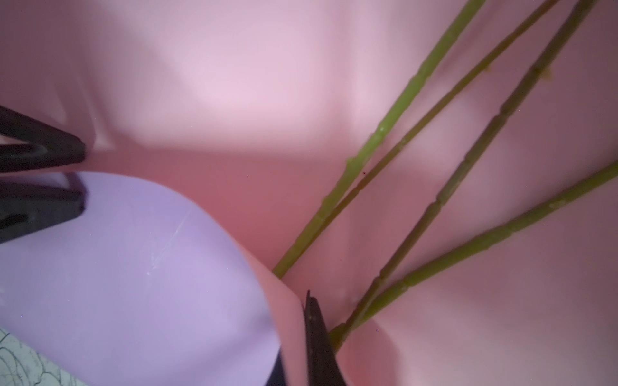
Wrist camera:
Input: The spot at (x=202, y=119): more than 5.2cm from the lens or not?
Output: Yes.
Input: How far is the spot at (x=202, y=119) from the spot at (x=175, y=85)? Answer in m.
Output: 0.019m.
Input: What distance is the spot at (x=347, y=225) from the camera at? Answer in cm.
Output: 10.5cm.
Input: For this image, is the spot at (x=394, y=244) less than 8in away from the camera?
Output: Yes.
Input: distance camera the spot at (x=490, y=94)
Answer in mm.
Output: 91mm.
